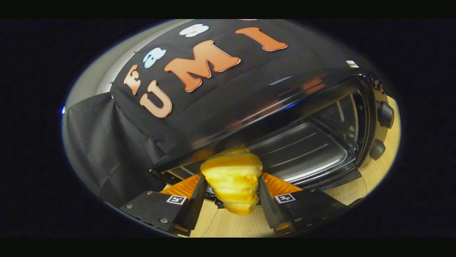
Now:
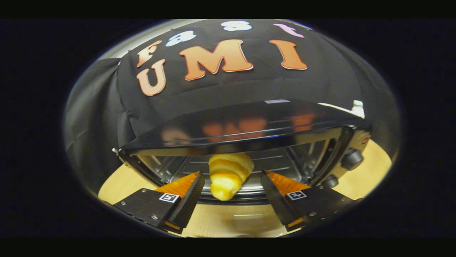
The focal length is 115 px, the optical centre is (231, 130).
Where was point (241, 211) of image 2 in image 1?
hidden
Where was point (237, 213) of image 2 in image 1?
hidden
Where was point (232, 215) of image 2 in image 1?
hidden
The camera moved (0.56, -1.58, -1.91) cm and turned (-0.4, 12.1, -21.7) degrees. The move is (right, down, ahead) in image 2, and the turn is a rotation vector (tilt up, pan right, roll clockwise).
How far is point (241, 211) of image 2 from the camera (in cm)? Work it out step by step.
In image 1: hidden, so can't triangulate
Depth by eye: about 17.1 cm
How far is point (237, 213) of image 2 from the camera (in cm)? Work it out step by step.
In image 1: hidden, so can't triangulate
Depth by eye: about 16.8 cm
